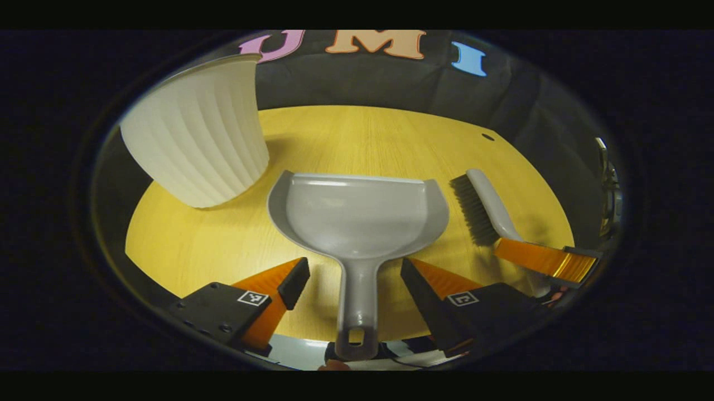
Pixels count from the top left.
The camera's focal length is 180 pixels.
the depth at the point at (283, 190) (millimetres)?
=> 189 mm.
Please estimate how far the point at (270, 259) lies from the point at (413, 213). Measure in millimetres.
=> 168 mm.
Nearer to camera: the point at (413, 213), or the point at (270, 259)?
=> The point at (270, 259).
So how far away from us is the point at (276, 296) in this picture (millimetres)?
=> 79 mm.
